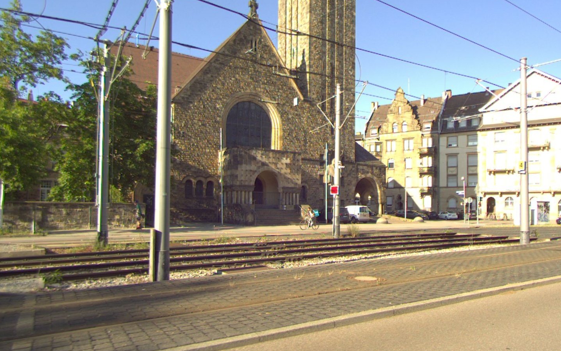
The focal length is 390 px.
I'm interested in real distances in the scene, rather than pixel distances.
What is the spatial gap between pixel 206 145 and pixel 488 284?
33142 millimetres

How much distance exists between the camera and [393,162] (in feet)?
250

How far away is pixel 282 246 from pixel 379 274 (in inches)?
288

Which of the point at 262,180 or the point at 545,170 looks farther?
the point at 545,170

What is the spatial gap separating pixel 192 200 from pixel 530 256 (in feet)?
98.6

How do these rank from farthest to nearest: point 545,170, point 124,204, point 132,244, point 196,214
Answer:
1. point 545,170
2. point 196,214
3. point 124,204
4. point 132,244

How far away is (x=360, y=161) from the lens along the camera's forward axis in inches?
1883

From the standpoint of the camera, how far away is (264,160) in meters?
36.7

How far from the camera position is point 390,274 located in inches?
308

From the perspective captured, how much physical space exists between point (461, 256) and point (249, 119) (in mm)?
32291

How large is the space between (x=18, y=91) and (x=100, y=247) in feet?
48.9

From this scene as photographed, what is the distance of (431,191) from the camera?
7143cm

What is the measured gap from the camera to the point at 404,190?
74524mm

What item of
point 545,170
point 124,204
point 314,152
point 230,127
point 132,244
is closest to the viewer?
point 132,244

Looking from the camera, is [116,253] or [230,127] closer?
[116,253]

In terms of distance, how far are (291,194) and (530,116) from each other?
4952 centimetres

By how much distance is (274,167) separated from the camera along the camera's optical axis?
122 ft

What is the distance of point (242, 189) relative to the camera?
35.5 m

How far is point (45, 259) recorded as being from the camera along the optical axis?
1100 centimetres

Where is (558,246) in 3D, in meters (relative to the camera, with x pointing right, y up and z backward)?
(10.23, -2.50, -13.62)

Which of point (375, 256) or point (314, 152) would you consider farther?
point (314, 152)

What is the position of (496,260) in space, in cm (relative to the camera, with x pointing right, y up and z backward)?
(574, -217, -989)

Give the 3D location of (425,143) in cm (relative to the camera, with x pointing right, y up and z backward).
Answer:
(2778, 584, -7312)
